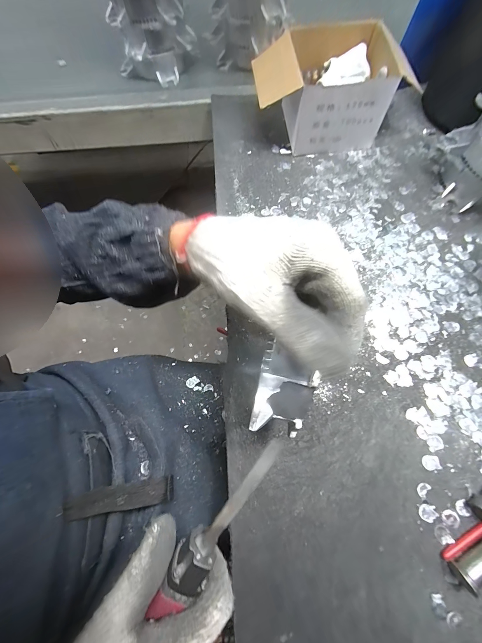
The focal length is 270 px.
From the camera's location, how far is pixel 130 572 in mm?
184

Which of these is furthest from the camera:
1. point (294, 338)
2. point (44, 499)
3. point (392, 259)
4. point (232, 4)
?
point (232, 4)

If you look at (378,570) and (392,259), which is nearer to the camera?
(378,570)

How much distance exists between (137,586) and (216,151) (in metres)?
0.545

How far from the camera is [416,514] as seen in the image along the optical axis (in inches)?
10.67

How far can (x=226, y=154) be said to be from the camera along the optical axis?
0.450 metres

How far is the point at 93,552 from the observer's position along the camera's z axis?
26.2 centimetres

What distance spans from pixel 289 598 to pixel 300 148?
0.574 metres

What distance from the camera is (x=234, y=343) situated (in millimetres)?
335

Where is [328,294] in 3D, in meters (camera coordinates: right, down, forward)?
(0.056, -0.017, 0.171)

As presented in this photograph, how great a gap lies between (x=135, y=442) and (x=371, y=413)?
28.9 cm

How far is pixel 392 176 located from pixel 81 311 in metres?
1.299

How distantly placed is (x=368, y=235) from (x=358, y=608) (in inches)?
16.56

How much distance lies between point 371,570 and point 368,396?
163mm

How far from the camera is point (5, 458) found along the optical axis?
0.641 feet

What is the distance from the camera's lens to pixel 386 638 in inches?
9.36

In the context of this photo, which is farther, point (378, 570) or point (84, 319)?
point (84, 319)

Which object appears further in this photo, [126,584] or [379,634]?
[379,634]

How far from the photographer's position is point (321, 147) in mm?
434

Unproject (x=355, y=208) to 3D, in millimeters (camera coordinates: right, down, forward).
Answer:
(173, -172, 405)

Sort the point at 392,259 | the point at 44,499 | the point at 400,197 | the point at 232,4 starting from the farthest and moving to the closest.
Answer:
the point at 232,4, the point at 400,197, the point at 392,259, the point at 44,499

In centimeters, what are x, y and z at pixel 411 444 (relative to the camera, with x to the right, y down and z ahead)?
(18.7, 13.6, 29.3)

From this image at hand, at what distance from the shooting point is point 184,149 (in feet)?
2.030
